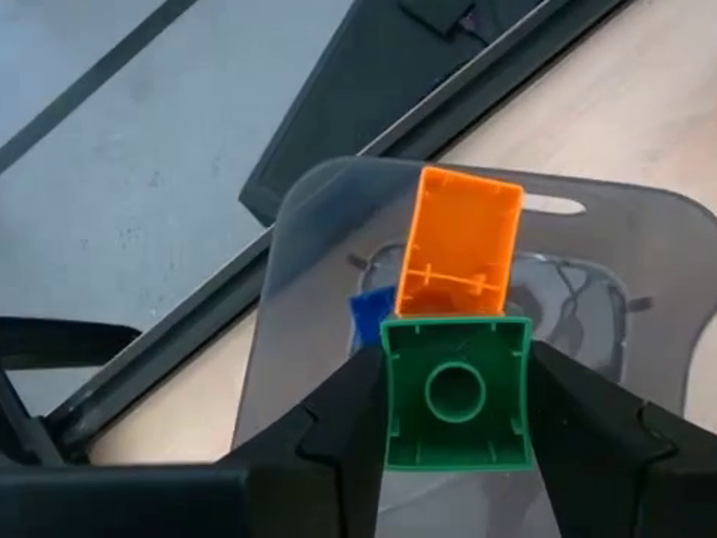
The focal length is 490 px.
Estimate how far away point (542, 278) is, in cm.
21.2
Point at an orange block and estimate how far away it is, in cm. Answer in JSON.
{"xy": [460, 247], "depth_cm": 11.0}
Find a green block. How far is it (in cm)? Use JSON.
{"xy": [457, 392], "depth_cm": 9.9}
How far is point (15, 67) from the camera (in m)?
1.366
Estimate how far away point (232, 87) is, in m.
1.194
